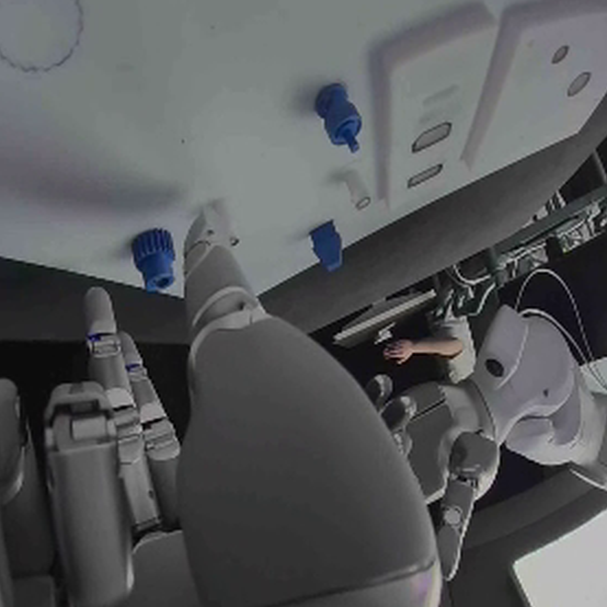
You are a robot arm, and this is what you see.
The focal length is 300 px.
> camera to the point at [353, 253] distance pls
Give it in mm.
312 millimetres
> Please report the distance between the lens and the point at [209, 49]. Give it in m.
0.073 metres
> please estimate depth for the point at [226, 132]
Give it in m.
0.105 metres
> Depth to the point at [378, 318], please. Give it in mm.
1856 millimetres
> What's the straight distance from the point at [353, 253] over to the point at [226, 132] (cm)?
22.2 centimetres
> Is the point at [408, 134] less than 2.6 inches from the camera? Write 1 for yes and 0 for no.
0
